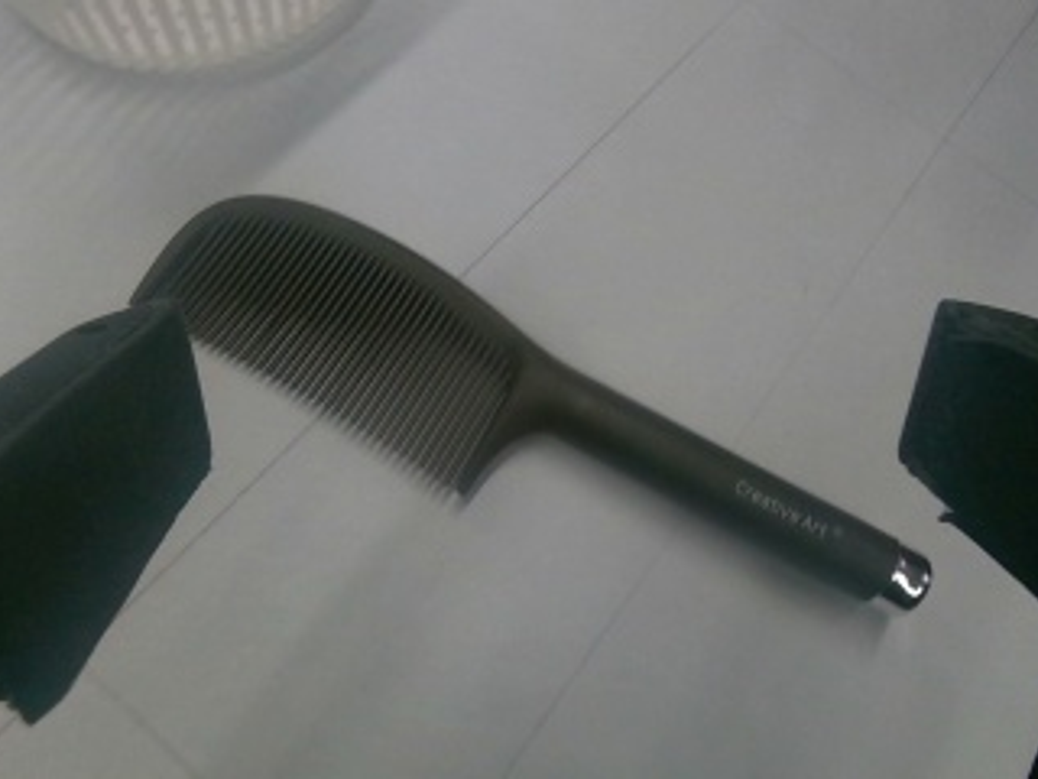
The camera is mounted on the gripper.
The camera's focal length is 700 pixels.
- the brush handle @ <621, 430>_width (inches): 0.6
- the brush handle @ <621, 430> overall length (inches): 4.1
